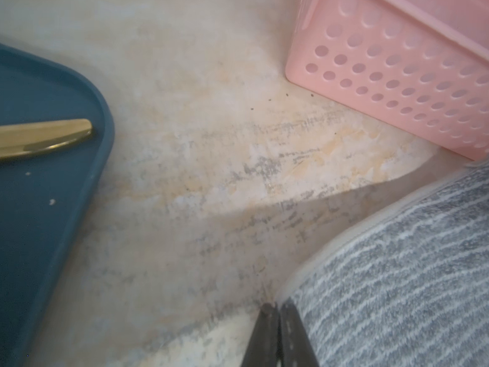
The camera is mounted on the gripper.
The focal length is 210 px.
how far is the gold utensil away from the gripper tips
=> About 0.142 m straight-line.
Along the direction of approach, how far does the basket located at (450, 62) lie ahead of the tips?
=> 0.083 m ahead.
My fingers vs the basket: how far apart, left to right?
=> Roughly 0.109 m right for the basket.
